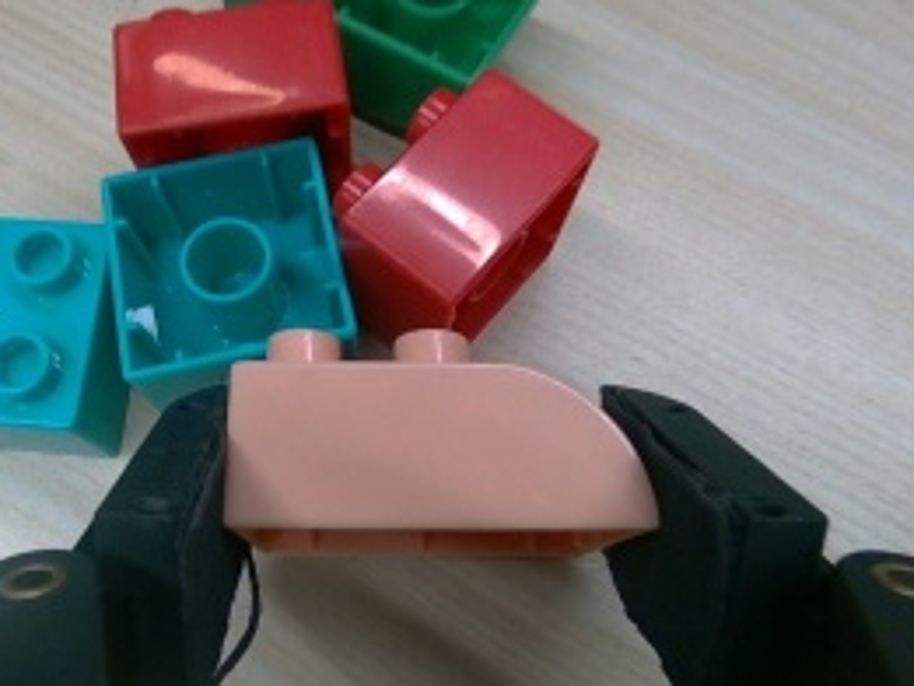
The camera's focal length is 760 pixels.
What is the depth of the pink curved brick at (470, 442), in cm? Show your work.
Real size ~ 4.1 cm
Opposite edges: (229, 442), (628, 442)
Apparent size = 628 - 229 = 399 px
Depth = focal length * real size / apparent size = 760 * 4.1 / 399 = 7.8 cm
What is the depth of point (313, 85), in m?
0.105
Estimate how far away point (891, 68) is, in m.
0.139
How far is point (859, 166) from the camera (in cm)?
13.3
